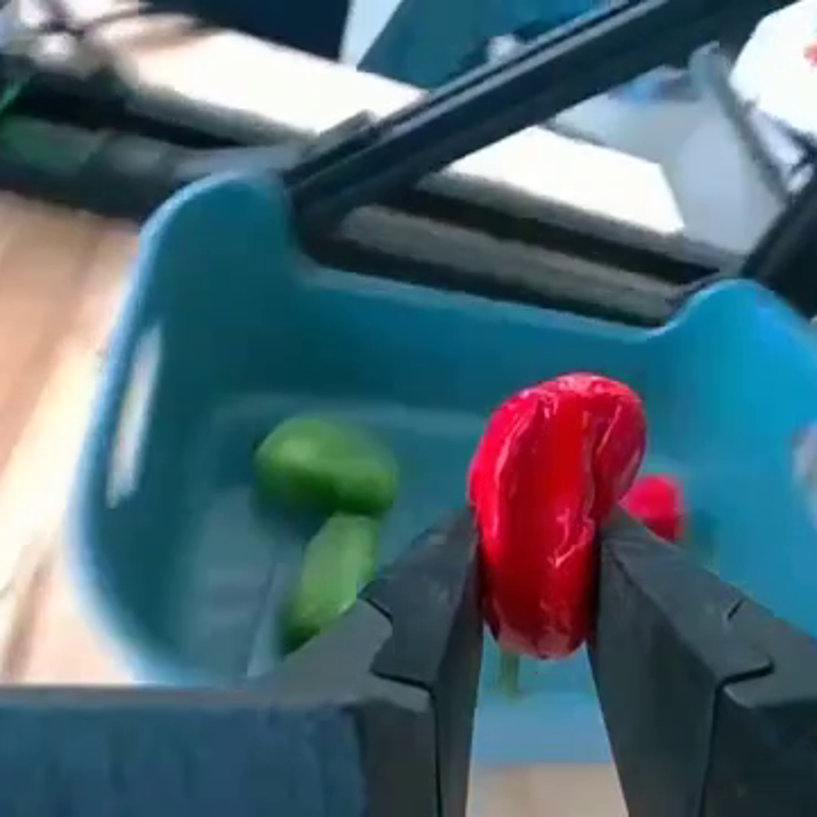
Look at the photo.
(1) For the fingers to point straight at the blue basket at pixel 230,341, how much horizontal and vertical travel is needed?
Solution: The offset is 8.2 centimeters left and 0.1 centimeters up.
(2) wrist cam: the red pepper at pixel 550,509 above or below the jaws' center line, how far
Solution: You need 1.3 centimeters up.
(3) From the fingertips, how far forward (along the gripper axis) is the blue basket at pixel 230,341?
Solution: Still 11.8 centimeters.
